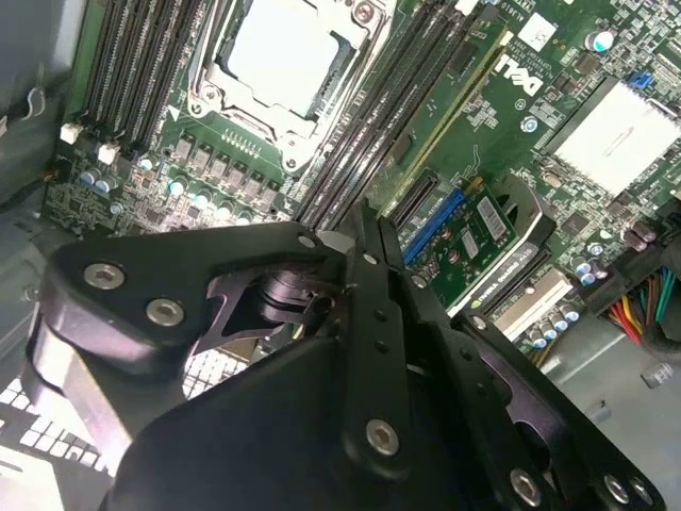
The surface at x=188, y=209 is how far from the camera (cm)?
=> 25.0 cm.
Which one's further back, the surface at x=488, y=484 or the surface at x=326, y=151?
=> The surface at x=326, y=151.
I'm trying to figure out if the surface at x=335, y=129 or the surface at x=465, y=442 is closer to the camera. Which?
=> The surface at x=465, y=442.
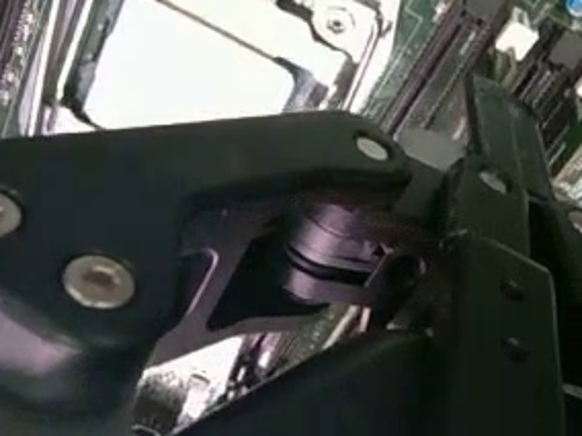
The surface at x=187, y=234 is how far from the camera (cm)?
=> 9.4 cm.
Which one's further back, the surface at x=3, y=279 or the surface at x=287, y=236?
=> The surface at x=287, y=236.
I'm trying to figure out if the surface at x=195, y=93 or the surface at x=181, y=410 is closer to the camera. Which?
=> The surface at x=195, y=93.
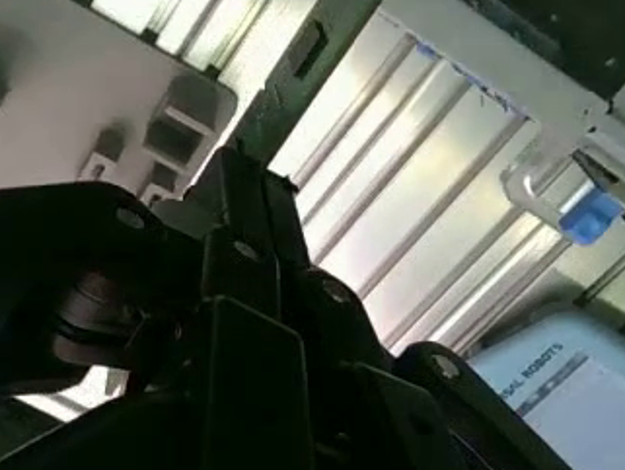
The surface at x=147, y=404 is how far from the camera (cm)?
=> 8.5 cm.
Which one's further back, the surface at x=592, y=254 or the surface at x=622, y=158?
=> The surface at x=592, y=254.
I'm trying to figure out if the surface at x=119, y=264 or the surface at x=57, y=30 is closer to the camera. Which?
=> The surface at x=119, y=264.
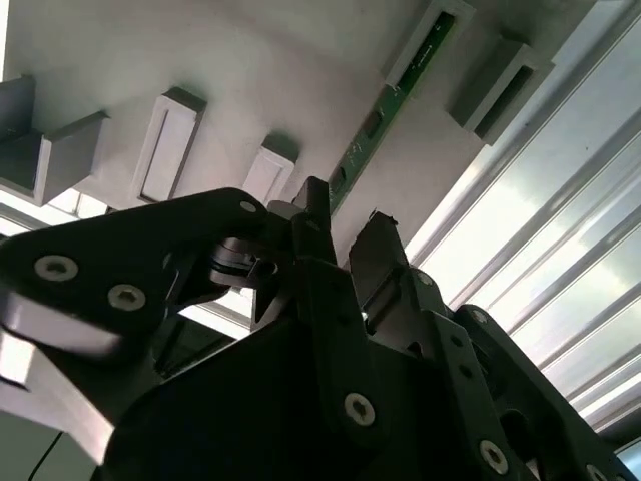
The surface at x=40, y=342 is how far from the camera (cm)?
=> 6.5 cm.
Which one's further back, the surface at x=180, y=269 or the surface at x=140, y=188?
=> The surface at x=140, y=188.
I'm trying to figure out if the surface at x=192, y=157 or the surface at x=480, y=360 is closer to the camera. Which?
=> The surface at x=480, y=360.
